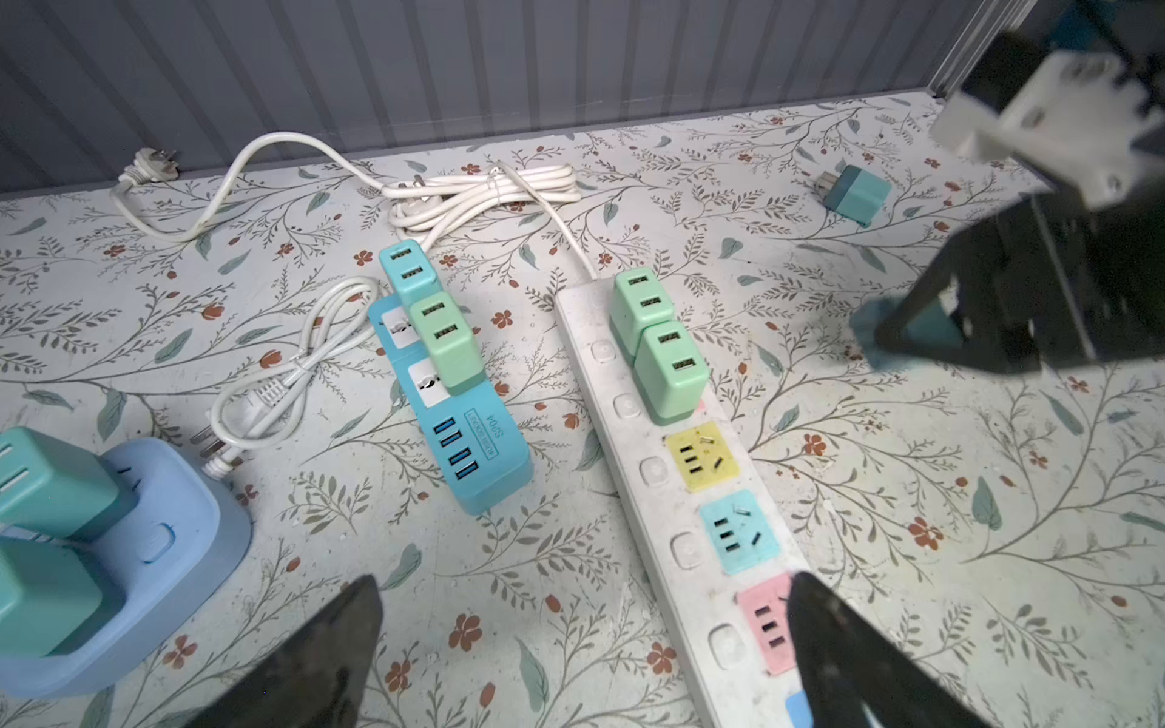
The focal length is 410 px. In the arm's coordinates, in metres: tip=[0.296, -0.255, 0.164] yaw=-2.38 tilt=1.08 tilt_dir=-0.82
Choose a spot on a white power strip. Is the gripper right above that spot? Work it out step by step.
White power strip: pixel (730, 635)
Spot straight below the gripper: (571, 641)
Offset right in the image: about 0.076 m
Offset up in the image: about 0.000 m
Image right, in the arm's axes = (cos(yaw), sin(yaw)) = (cos(-2.38), sin(-2.38)) = (-0.724, -0.690)
Image up, in the arm's axes = (-sin(yaw), cos(yaw)) = (0.690, -0.724)
Move = offset right * image right + offset up * image up = 0.076 * (-0.724, -0.690) + 0.000 * (0.690, -0.724) = (-0.055, -0.052) m
Target = tip + move = (0.296, -0.255) + (-0.055, -0.052) = (0.241, -0.307) m
Length of the move = sqrt((-0.055)^2 + (-0.052)^2) = 0.076 m
Lined up (within 0.02 m)? 0.076 >= 0.02, so no
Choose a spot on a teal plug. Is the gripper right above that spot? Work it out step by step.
Teal plug: pixel (855, 193)
Spot straight below the gripper: (571, 641)
Offset right in the image: about 0.267 m
Offset up in the image: about 0.333 m
Image right, in the arm's axes = (cos(yaw), sin(yaw)) = (cos(-2.38), sin(-2.38)) = (-0.724, -0.690)
Image up, in the arm's axes = (-sin(yaw), cos(yaw)) = (0.690, -0.724)
Move = offset right * image right + offset up * image up = 0.267 * (-0.724, -0.690) + 0.333 * (0.690, -0.724) = (0.036, -0.425) m
Target = tip + move = (0.296, -0.255) + (0.036, -0.425) = (0.332, -0.680) m
Length of the move = sqrt(0.036^2 + (-0.425)^2) = 0.427 m
Lined up (within 0.02 m)? 0.427 >= 0.02, so no
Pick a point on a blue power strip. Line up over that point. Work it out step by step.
Blue power strip: pixel (479, 446)
Spot straight below the gripper: (571, 641)
Offset right in the image: about -0.056 m
Offset up in the image: about 0.089 m
Image right, in the arm's axes = (cos(yaw), sin(yaw)) = (cos(-2.38), sin(-2.38)) = (-0.724, -0.690)
Image up, in the arm's axes = (-sin(yaw), cos(yaw)) = (0.690, -0.724)
Move = offset right * image right + offset up * image up = -0.056 * (-0.724, -0.690) + 0.089 * (0.690, -0.724) = (0.102, -0.026) m
Target = tip + move = (0.296, -0.255) + (0.102, -0.026) = (0.398, -0.281) m
Length of the move = sqrt(0.102^2 + (-0.026)^2) = 0.105 m
Lined up already (within 0.02 m)? 0.105 >= 0.02, so no
